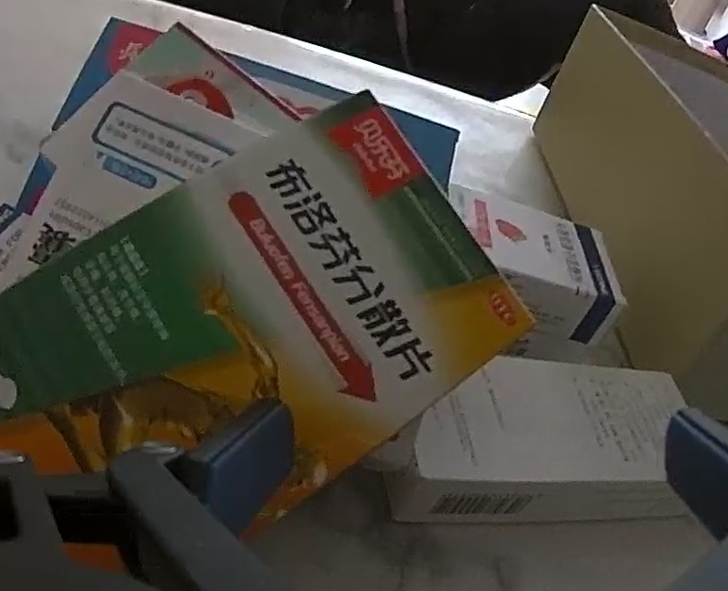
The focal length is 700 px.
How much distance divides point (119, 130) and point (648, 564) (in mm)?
245

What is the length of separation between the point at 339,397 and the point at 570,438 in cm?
11.1

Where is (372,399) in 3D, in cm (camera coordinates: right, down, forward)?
(0.2, 2.6, 17.7)

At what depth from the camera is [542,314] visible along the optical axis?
29.7cm

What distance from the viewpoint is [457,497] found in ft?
0.73

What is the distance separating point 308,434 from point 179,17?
41.1 centimetres

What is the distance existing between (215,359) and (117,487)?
0.246 ft

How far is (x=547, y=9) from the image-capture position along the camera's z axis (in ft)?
3.16

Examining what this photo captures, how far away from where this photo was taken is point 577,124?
447 mm

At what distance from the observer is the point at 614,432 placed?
0.841 ft

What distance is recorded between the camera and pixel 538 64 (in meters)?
1.02

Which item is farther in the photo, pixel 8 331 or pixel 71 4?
pixel 71 4

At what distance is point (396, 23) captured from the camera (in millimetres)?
946

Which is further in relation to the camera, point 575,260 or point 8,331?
point 575,260

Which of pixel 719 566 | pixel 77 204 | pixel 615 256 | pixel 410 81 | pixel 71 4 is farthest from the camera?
pixel 410 81

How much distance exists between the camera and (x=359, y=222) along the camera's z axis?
18.8 centimetres

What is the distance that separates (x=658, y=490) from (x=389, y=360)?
5.43 inches

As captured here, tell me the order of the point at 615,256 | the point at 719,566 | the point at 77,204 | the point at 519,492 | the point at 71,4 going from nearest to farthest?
1. the point at 719,566
2. the point at 77,204
3. the point at 519,492
4. the point at 615,256
5. the point at 71,4

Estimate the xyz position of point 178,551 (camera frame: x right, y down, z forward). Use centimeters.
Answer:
(-2.2, 3.0, 7.6)

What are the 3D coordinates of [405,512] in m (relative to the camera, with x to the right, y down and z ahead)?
(0.012, 0.071, 0.224)

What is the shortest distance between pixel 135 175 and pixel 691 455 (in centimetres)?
16.3

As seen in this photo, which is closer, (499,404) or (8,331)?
(8,331)

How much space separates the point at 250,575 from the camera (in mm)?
72
